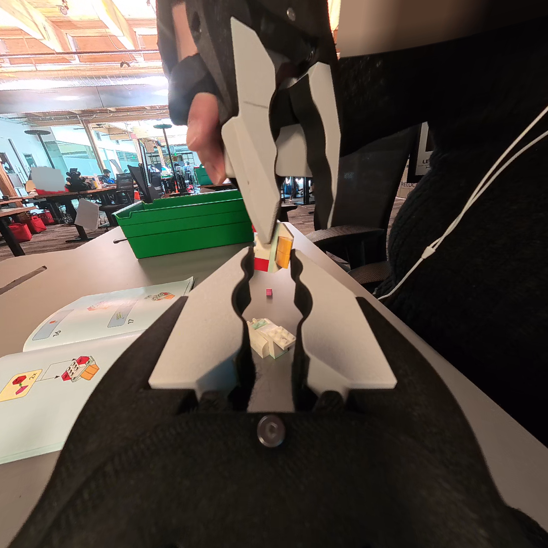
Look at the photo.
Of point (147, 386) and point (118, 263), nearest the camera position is point (147, 386).
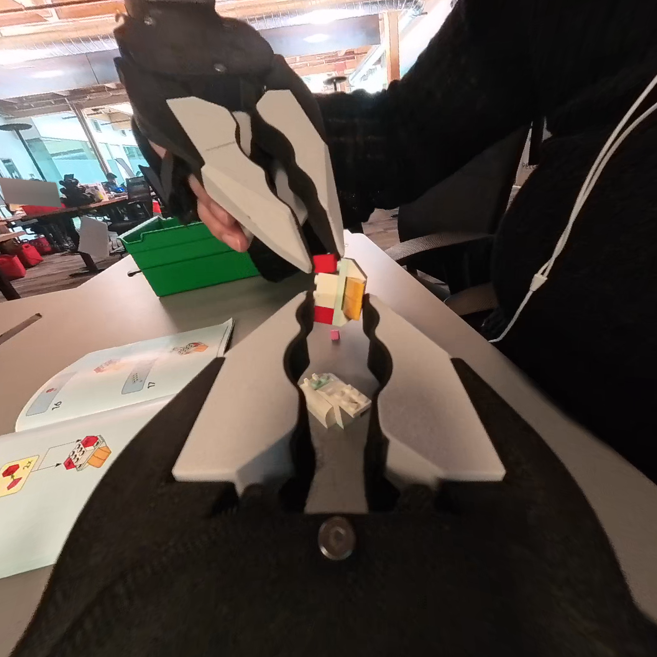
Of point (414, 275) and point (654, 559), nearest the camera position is point (654, 559).
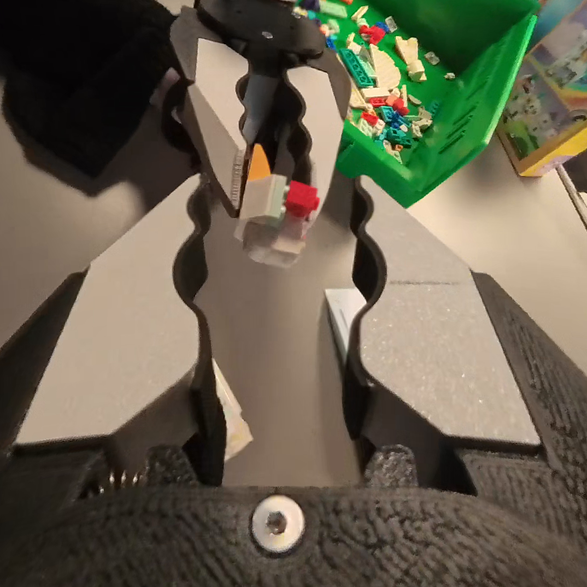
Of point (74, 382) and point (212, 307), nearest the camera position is point (74, 382).
